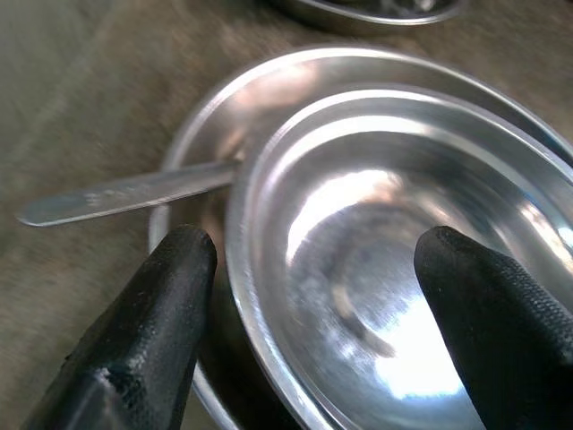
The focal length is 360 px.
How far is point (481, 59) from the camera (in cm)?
25.6
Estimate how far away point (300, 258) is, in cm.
14.6
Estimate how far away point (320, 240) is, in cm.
15.3
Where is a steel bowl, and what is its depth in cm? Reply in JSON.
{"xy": [345, 17], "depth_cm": 20.3}
